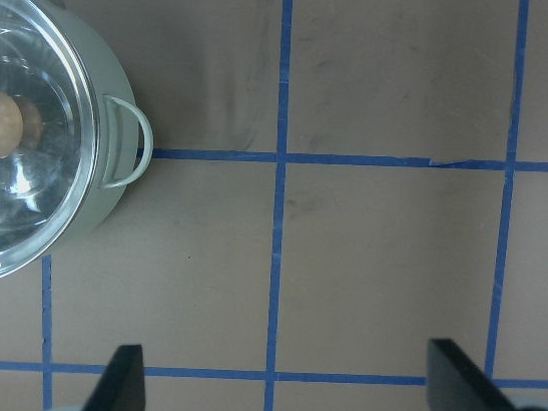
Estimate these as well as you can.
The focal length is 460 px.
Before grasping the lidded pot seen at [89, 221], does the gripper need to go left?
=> Yes.
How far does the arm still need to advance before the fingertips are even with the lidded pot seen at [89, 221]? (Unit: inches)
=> Approx. 9.2 in.
